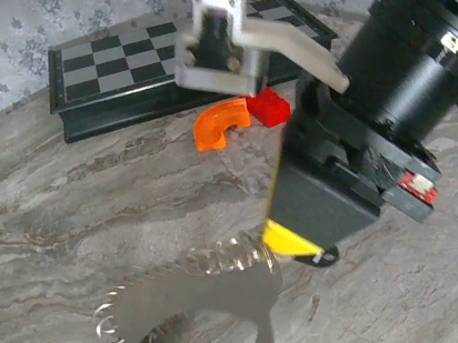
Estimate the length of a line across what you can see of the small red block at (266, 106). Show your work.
Physical span: about 3.7 cm
Edge pixels: (257, 119), (277, 94)
Apparent span = sqrt((277 - 257)^2 + (119 - 94)^2) = 32 px
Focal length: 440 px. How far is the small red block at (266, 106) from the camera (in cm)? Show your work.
Depth = focal length * physical span / apparent span = 440 * 3.7 / 32 = 50.9 cm
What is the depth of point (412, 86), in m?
0.182
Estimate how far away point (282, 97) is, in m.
0.535
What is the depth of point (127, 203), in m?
0.429
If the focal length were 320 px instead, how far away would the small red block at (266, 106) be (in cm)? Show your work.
Depth = focal length * physical span / apparent span = 320 * 3.7 / 32 = 37.0 cm
